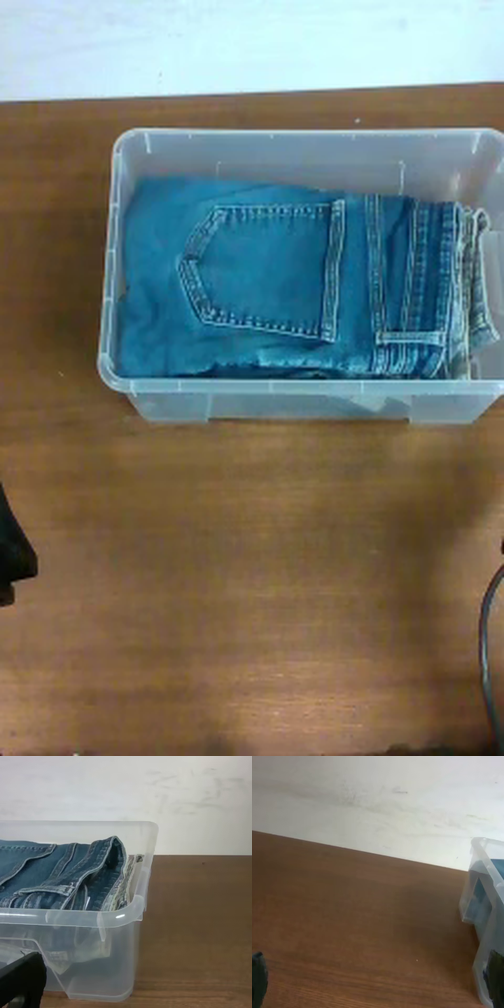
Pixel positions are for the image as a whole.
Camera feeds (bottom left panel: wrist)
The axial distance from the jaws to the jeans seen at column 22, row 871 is 20.3 centimetres.
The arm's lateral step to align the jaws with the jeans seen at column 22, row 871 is 17.2 centimetres to the left.
